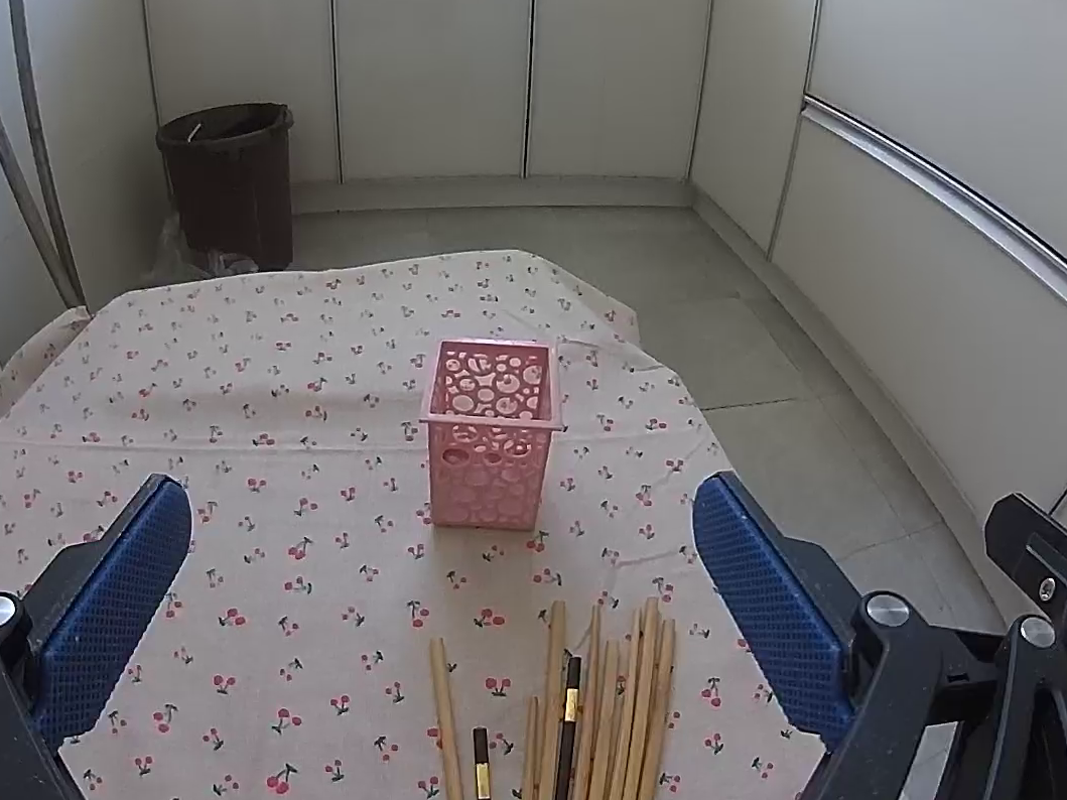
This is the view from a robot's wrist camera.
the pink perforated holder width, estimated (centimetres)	6.7
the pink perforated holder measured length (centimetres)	11.9
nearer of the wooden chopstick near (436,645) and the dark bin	wooden chopstick
